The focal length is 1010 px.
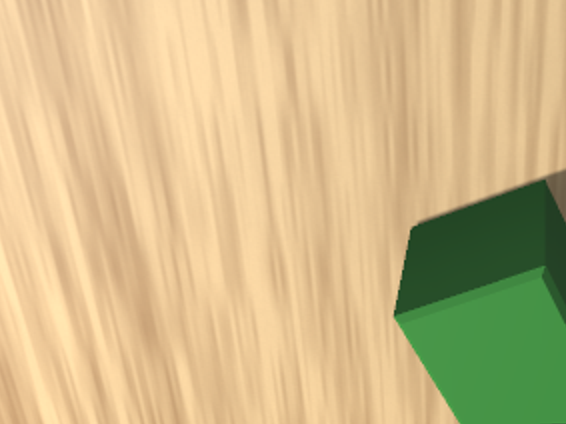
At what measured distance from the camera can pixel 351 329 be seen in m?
0.234

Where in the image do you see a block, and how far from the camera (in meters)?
(507,319), 0.182 meters

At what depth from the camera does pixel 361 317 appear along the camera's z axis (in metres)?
0.231

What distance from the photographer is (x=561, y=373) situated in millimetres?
186

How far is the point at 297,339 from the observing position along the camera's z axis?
0.782ft
